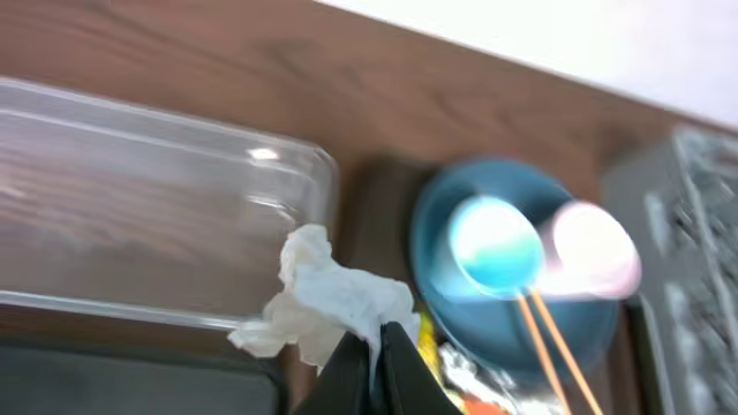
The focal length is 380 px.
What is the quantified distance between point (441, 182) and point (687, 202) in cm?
24.1

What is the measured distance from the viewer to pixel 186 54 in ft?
1.27

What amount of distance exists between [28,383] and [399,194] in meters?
0.32

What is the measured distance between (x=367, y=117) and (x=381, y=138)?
0.102ft

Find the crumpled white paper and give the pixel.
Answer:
(329, 302)

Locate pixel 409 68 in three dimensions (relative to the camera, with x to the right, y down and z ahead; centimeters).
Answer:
(4.7, -17.2, 46.0)

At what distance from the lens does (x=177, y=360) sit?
280mm

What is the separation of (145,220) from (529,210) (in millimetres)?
364

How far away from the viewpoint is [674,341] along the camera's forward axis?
0.34 m

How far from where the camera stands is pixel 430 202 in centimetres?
34.0

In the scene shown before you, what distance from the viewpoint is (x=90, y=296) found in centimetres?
28.3

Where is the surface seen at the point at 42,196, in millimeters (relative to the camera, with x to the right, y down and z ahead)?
(-268, -10, 301)

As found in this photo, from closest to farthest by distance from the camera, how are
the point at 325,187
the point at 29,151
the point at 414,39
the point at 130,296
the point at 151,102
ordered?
the point at 325,187 < the point at 130,296 < the point at 29,151 < the point at 151,102 < the point at 414,39

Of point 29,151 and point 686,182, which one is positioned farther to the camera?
point 686,182

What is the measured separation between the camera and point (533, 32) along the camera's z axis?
0.46 metres

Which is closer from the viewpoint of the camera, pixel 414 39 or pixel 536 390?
pixel 536 390

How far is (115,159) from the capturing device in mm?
313

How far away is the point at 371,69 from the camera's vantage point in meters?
0.45
